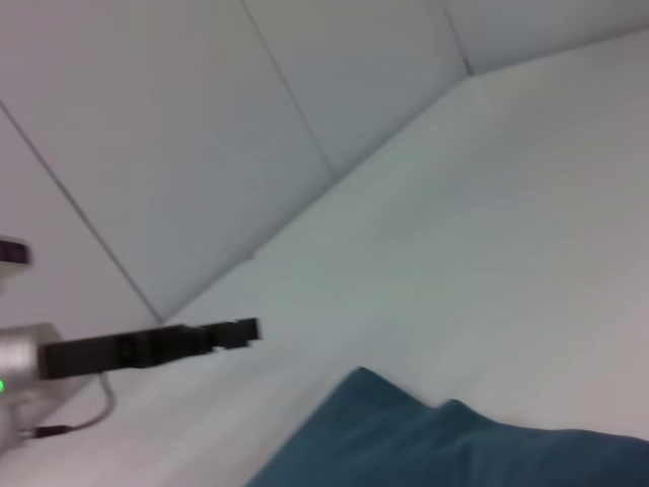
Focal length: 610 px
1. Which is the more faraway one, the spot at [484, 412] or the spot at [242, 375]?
The spot at [242, 375].
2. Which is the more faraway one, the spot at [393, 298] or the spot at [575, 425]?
The spot at [393, 298].
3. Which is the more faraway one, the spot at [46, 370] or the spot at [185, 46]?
The spot at [185, 46].
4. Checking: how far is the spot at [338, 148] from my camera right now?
1.053 m.
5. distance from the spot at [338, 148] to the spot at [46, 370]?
0.704 m.
